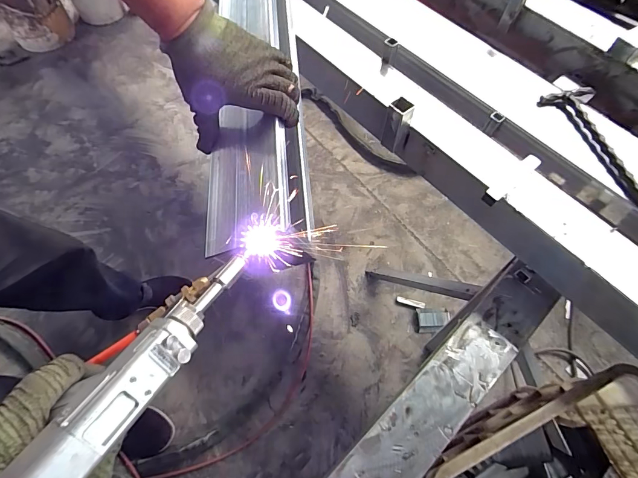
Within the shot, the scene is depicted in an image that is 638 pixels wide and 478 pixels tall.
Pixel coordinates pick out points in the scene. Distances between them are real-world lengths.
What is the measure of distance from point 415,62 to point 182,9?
48.5 centimetres

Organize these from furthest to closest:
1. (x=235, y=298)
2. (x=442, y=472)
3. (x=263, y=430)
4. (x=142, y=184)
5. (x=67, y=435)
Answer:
(x=142, y=184) → (x=235, y=298) → (x=263, y=430) → (x=442, y=472) → (x=67, y=435)

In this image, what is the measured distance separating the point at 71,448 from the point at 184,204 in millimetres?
1226

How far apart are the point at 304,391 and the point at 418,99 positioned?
0.858 meters

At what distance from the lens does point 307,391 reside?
1074 mm

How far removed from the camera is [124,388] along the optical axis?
0.250 metres

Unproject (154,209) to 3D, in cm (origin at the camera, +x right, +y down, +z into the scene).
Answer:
(-61.3, -10.9, 135.7)

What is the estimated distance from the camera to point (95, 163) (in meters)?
1.439

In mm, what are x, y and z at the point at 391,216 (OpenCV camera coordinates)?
(268, -84, 1349)

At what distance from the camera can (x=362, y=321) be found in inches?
46.16

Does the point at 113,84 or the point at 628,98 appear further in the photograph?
the point at 113,84

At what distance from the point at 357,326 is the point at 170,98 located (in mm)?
1278

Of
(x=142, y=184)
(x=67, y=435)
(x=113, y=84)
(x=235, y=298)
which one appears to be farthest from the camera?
(x=113, y=84)

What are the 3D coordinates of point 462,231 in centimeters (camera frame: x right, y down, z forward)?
(51.5, -2.7, 130.7)

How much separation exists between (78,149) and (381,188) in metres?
1.222

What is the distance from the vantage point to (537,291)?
1.788 feet

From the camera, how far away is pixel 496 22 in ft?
2.528

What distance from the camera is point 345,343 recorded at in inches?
44.93

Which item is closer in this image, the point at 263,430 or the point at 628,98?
the point at 628,98

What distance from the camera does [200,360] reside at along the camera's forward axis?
111.5cm

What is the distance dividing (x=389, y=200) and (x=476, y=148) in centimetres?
83.1

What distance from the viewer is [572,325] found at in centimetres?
115.7
